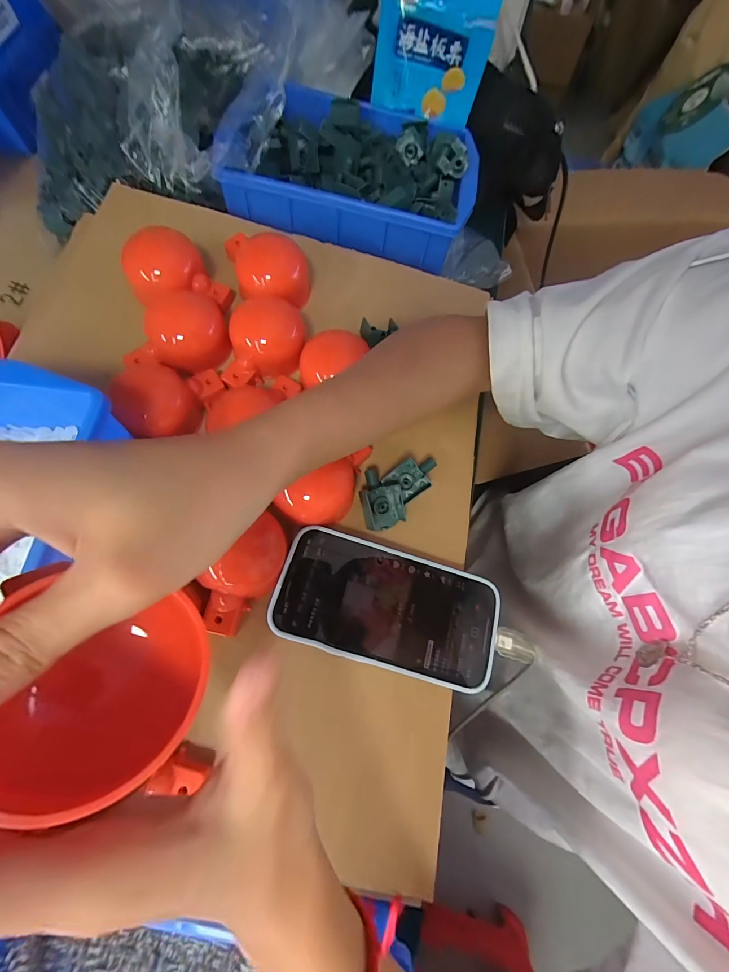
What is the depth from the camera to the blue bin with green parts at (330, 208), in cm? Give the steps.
Opposite edges: (223, 170), (458, 236)
Physical span across the view ≈ 25.0 cm
Span in pixels = √((458 - 223)² + (236 - 170)²) = 244 px
Focal length ≈ 370 px
Distance = focal length · physical span / span in pixels = 370 · 25.0 / 244 = 37.9 cm
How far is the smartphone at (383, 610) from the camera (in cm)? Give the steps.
Opposite edges: (280, 575), (496, 644)
Physical span across the view ≈ 15.2 cm
Span in pixels = √((496 - 280)² + (644 - 575)²) = 227 px
Distance = focal length · physical span / span in pixels = 370 · 15.2 / 227 = 24.8 cm
